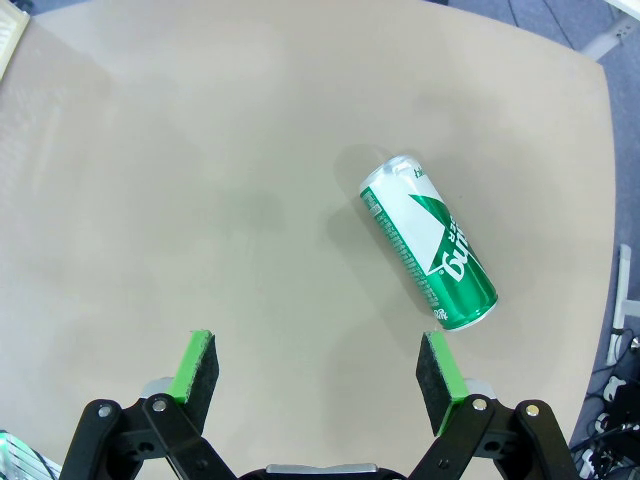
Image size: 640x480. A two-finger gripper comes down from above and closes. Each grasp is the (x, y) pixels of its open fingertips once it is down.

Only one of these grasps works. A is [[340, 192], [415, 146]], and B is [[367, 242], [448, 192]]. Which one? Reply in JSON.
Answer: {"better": "B", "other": "off_balance"}

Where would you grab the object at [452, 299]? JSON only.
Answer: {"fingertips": [[389, 268], [460, 221]]}

